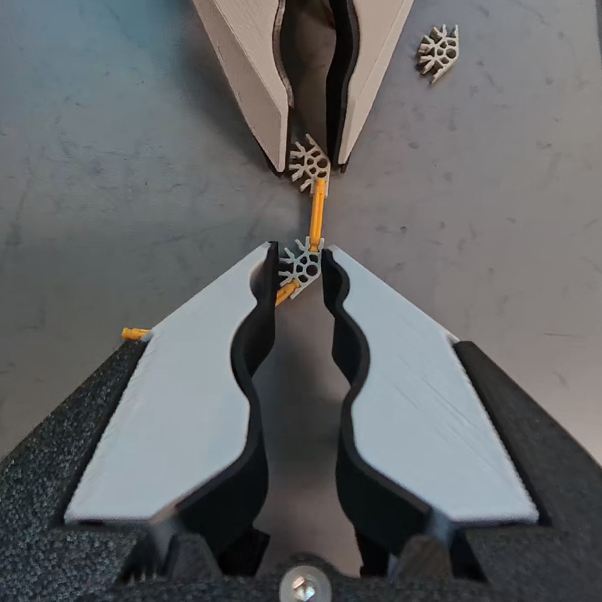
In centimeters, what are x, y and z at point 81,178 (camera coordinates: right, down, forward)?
(-7.5, -4.1, 15.5)

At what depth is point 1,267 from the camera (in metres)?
0.150

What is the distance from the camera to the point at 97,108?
158mm

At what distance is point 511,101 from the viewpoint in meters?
0.169

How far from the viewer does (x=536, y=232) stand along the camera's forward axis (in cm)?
16.4

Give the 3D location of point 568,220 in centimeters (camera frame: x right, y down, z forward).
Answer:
(9.7, -2.9, 16.5)

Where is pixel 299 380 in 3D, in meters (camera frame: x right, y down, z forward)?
(-0.001, 0.026, 0.152)

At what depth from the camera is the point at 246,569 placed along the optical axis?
0.469ft

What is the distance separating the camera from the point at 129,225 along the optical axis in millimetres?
154

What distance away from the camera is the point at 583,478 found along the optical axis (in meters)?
0.069

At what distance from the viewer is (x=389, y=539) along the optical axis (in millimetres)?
72

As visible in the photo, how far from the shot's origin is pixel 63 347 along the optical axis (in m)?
0.148
